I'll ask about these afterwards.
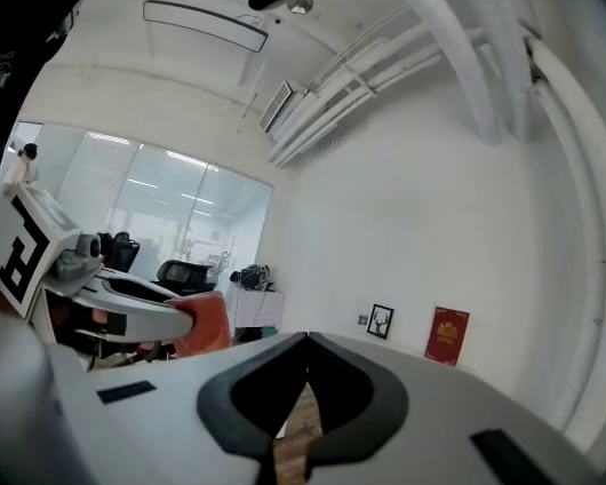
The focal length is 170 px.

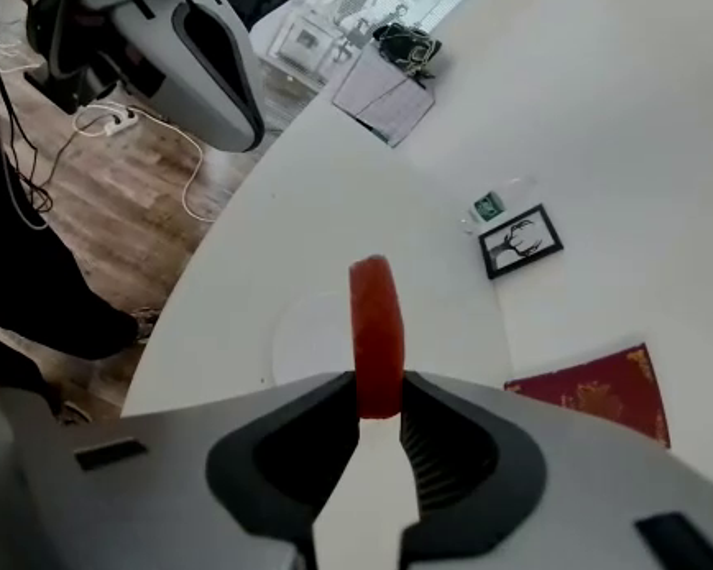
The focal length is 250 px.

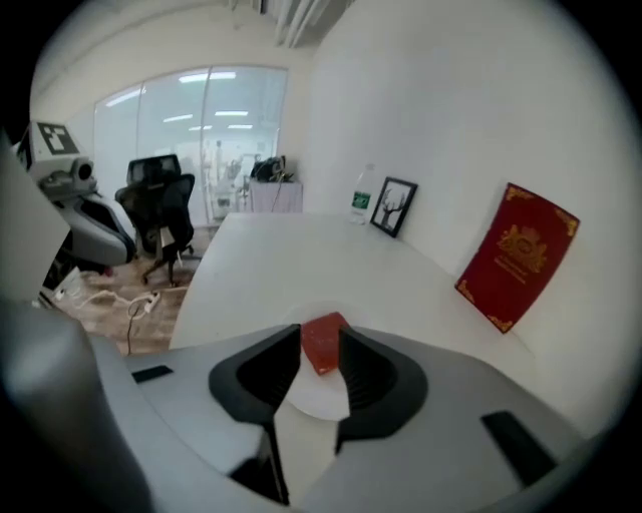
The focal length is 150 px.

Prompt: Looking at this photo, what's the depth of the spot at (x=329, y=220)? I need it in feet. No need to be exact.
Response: 2

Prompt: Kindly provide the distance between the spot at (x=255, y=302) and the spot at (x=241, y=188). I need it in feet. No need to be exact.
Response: 8

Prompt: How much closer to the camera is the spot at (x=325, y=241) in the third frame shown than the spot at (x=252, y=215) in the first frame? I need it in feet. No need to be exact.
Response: 8

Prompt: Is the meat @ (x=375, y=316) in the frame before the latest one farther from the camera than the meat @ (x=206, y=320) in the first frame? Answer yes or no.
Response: no

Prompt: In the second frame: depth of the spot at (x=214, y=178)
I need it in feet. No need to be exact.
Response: 3

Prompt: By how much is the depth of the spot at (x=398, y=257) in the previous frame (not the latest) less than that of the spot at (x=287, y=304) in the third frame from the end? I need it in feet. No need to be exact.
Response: 6

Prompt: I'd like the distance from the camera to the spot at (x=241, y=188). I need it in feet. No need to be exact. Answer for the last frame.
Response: 7

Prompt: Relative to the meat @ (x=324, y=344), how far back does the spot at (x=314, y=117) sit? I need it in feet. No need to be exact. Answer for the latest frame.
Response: 3

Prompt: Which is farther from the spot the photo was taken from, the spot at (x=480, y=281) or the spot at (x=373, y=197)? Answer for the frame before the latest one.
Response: spot at (x=480, y=281)

